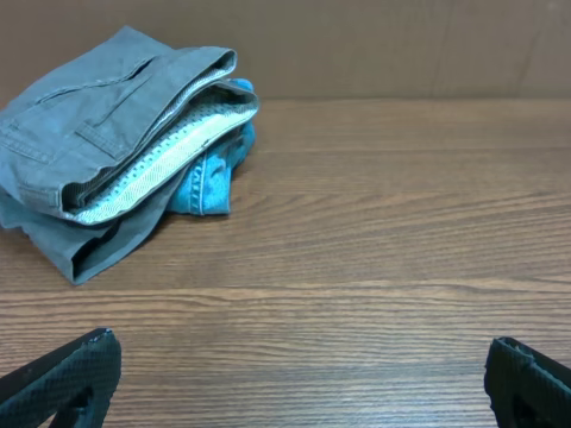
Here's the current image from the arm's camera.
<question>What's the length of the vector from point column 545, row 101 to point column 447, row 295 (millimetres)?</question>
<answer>~483 millimetres</answer>
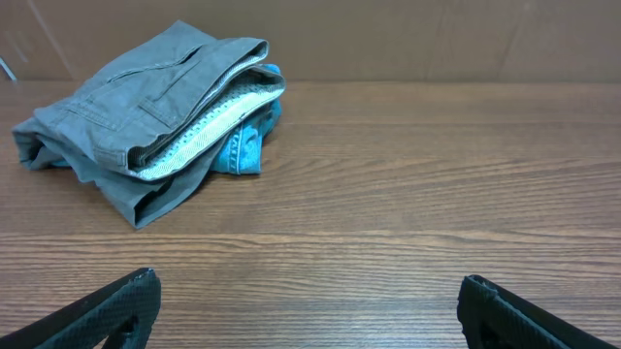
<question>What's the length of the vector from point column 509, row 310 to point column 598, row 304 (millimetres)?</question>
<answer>~277 millimetres</answer>
